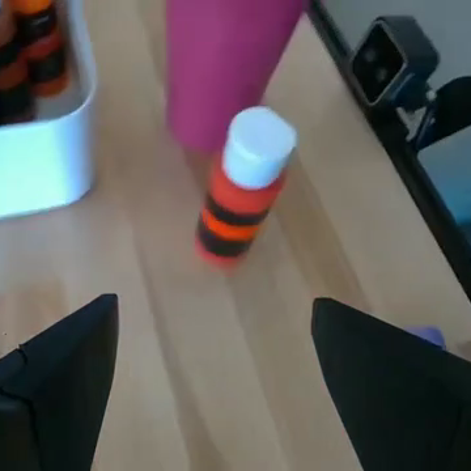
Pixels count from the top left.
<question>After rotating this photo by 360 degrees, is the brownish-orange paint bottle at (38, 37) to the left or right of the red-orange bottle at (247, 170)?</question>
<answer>left</answer>
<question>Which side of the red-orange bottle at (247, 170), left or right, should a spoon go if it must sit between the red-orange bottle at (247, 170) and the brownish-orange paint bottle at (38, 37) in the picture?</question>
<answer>left</answer>
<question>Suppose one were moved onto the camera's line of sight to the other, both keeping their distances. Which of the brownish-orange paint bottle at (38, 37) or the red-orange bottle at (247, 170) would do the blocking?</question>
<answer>the red-orange bottle</answer>
